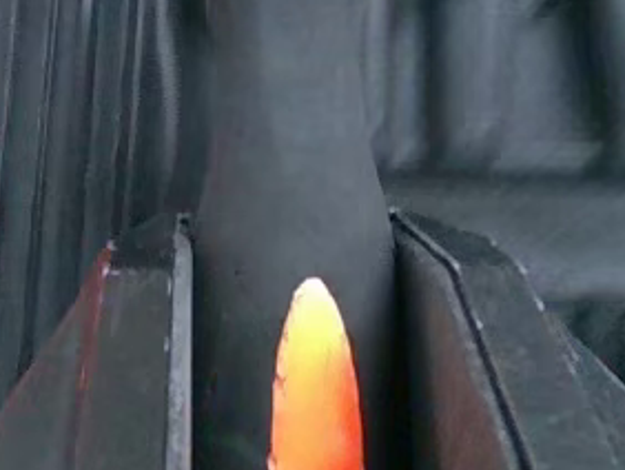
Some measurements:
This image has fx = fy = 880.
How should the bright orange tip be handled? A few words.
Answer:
Cautiously; it may be hot
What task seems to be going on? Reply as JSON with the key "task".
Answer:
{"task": "unclear from this view"}
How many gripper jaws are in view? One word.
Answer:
Two
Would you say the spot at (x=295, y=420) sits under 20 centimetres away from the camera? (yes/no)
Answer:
yes
